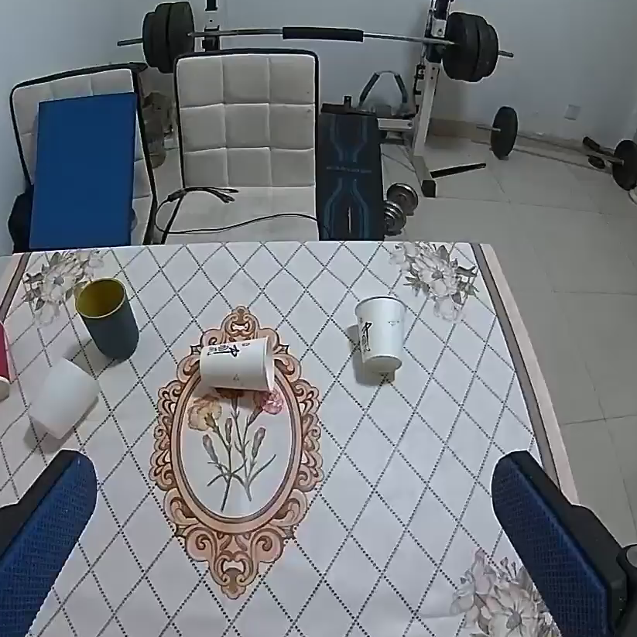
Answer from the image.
Input: On a mirror-reversed display of this view, which side of the plain white cup at column 62, row 398 would the printed white paper cup at column 236, row 365 show up on, left or right?
Output: left
Input: The arm nudges the printed white paper cup at column 236, row 365 directly toward the plain white cup at column 62, row 398. In which image direction does the printed white paper cup at column 236, row 365 move, right or left?
Output: left
